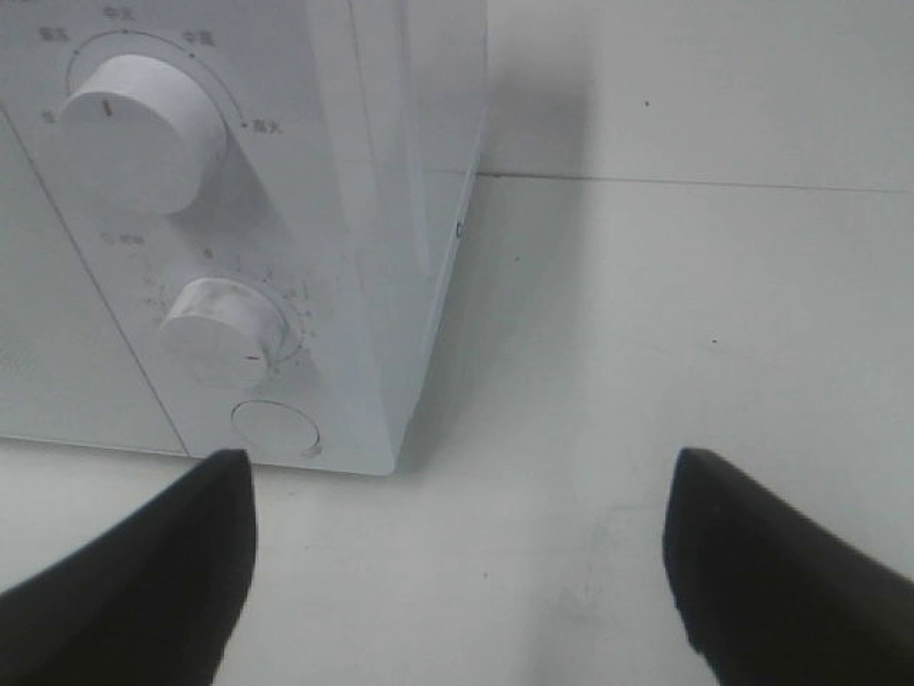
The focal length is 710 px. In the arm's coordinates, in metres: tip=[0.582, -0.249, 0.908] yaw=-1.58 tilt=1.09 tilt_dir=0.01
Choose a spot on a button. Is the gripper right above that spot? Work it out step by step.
Button: pixel (274, 426)
Spot straight below the gripper: below the picture
Gap right in the picture ≈ -0.075 m
Gap up in the picture ≈ 0.102 m
Picture right, in the arm's axes = (cos(yaw), sin(yaw)) = (cos(-1.58), sin(-1.58)) = (-0.009, -1.000)
Picture up, in the arm's axes = (-sin(yaw), cos(yaw)) = (1.000, -0.009)
Move = gap right · picture right + gap up · picture up = -0.075 · (-0.009, -1.000) + 0.102 · (1.000, -0.009) = (0.103, 0.074) m
New position = tip + move = (0.582, -0.249) + (0.103, 0.074) = (0.685, -0.175) m
Distance to move = √(0.103² + 0.074²) = 0.127 m
Lined up (within 0.02 m)? 0.127 ≥ 0.02, so no
